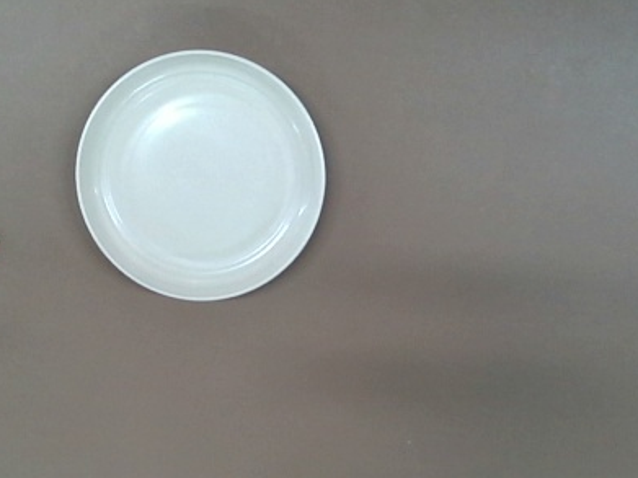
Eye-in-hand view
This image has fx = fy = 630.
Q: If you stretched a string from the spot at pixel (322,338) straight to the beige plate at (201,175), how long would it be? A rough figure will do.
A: 0.18 m
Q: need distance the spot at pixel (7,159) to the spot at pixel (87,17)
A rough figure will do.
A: 0.13 m
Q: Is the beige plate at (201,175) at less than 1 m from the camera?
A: yes
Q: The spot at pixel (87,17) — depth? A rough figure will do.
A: 0.49 m
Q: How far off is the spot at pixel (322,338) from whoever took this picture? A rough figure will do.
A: 0.56 m
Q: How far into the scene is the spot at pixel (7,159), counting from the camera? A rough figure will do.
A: 0.50 m
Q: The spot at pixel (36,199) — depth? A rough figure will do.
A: 0.51 m
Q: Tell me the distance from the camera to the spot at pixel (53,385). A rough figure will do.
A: 0.54 m
